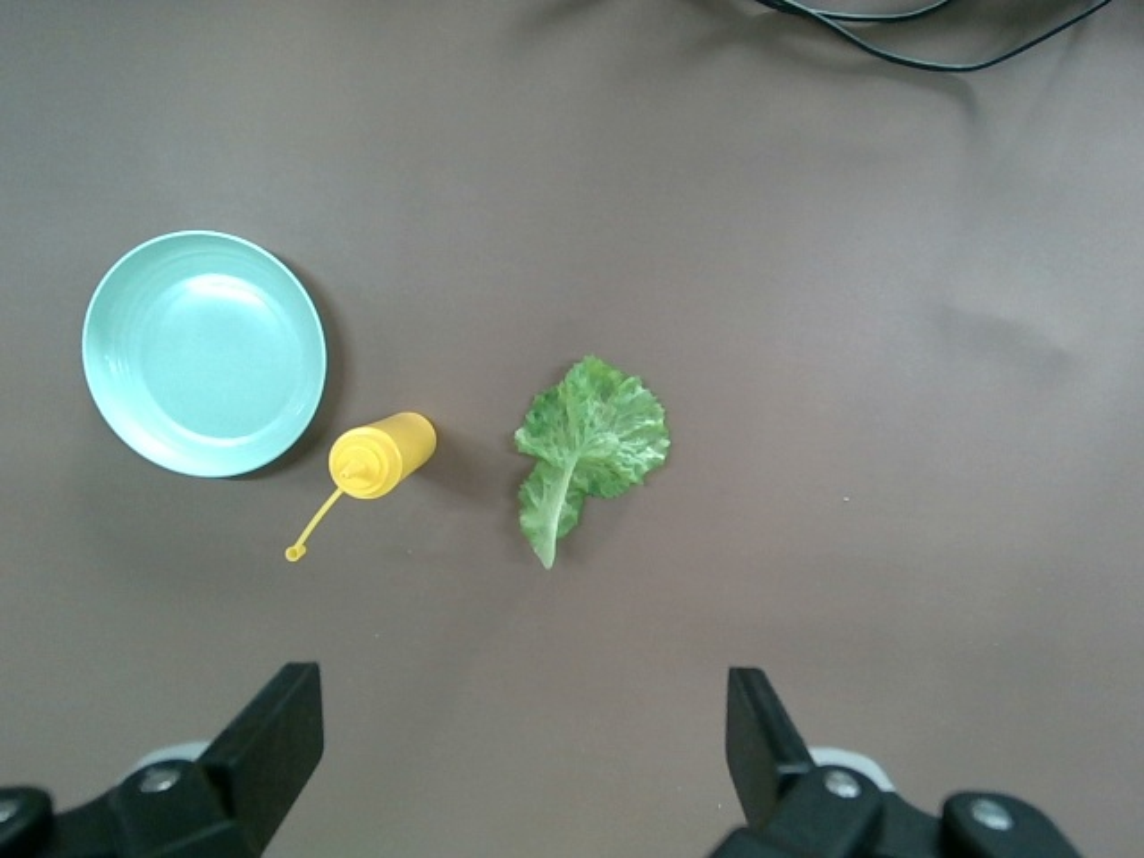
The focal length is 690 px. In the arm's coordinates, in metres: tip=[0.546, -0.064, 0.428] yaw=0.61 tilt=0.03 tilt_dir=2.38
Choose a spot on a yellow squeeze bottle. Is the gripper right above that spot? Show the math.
Yellow squeeze bottle: pixel (378, 453)
Where the gripper would land: (562, 462)
Offset right in the picture: about -0.115 m
Offset up in the picture: about 0.023 m
Picture right, in the arm's axes = (cos(yaw), sin(yaw)) = (cos(0.61), sin(0.61)) = (0.820, 0.573)
Picture up, in the arm's axes = (-sin(yaw), cos(yaw)) = (-0.573, 0.820)
Move = offset right * picture right + offset up * picture up = -0.115 * (0.820, 0.573) + 0.023 * (-0.573, 0.820) = (-0.107, -0.047) m
Goal = tip + move = (0.546, -0.064) + (-0.107, -0.047) = (0.439, -0.111) m
Length of the move = sqrt((-0.107)^2 + (-0.047)^2) = 0.117 m
Lined up (within 0.02 m)? 0.117 >= 0.02, so no
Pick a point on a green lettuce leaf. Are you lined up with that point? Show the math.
Green lettuce leaf: pixel (588, 438)
Where the gripper would land: (562, 462)
Offset right in the picture: about 0.023 m
Offset up in the picture: about 0.018 m
Picture right, in the arm's axes = (cos(yaw), sin(yaw)) = (cos(0.61), sin(0.61)) = (0.820, 0.573)
Picture up, in the arm's axes = (-sin(yaw), cos(yaw)) = (-0.573, 0.820)
Move = offset right * picture right + offset up * picture up = 0.023 * (0.820, 0.573) + 0.018 * (-0.573, 0.820) = (0.009, 0.028) m
Goal = tip + move = (0.546, -0.064) + (0.009, 0.028) = (0.555, -0.036) m
Length of the move = sqrt(0.009^2 + 0.028^2) = 0.029 m
Lined up (within 0.02 m)? 0.029 >= 0.02, so no
